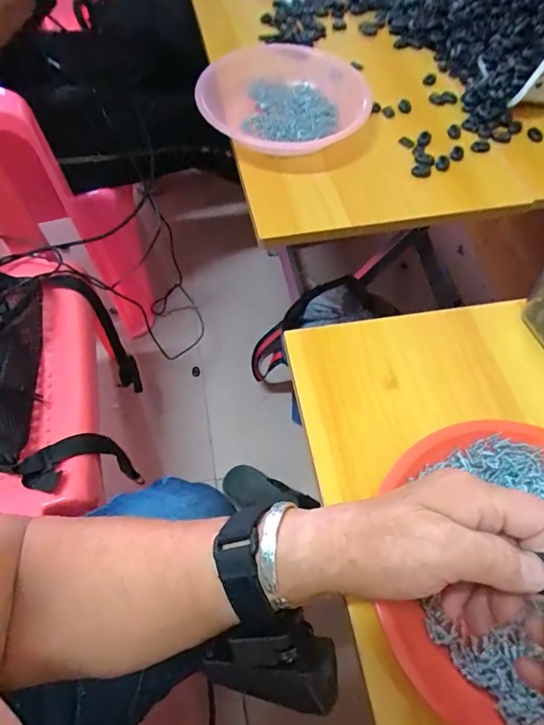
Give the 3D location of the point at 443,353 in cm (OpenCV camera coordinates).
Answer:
(14.1, -0.8, 38.7)

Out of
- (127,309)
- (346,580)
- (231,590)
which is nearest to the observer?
(346,580)

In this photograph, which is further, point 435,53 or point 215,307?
point 215,307

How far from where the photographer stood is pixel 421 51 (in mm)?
627

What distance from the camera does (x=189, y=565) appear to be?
0.847 feet

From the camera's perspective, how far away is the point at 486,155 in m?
0.53

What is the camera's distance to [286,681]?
24.1 centimetres

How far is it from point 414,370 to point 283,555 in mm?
203

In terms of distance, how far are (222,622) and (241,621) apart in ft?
0.04

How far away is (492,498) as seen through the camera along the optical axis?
0.725 ft

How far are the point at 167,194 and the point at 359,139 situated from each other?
0.72 m

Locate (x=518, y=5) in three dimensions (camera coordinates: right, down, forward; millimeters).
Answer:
(302, -438, 575)

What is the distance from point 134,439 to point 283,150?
0.61m

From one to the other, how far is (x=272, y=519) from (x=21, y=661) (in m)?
0.17

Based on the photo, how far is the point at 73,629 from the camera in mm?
264

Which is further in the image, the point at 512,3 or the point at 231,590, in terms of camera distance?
the point at 512,3

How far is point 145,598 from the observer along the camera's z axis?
0.26 metres

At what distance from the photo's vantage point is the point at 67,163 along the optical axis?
72.3 centimetres

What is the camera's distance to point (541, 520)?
8.67 inches

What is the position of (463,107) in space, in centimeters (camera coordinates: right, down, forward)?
(23.0, -30.6, 56.3)

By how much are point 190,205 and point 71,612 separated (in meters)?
1.05

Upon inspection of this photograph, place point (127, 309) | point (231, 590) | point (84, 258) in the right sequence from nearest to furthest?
point (231, 590) → point (84, 258) → point (127, 309)

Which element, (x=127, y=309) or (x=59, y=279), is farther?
(x=127, y=309)
